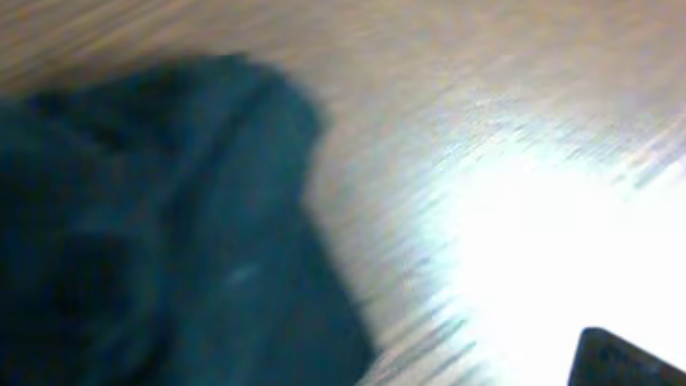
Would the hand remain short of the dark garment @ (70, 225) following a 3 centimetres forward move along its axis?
yes
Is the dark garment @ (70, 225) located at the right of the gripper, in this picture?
no
